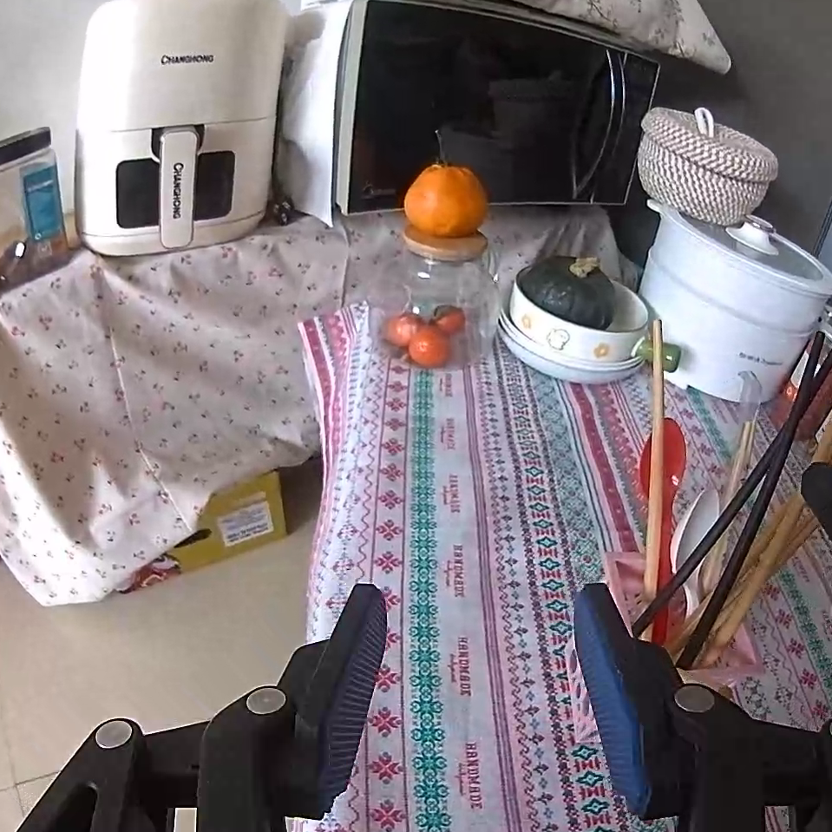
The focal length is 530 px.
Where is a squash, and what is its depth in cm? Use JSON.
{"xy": [573, 311], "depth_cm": 50.9}
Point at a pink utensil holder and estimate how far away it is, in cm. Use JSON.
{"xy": [738, 658], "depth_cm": 24.1}
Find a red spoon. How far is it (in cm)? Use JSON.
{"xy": [674, 449], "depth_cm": 25.7}
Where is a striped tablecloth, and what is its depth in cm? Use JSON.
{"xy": [465, 485], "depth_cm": 42.3}
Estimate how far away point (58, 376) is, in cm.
43.7
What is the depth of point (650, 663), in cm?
8.5
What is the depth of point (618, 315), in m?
0.57
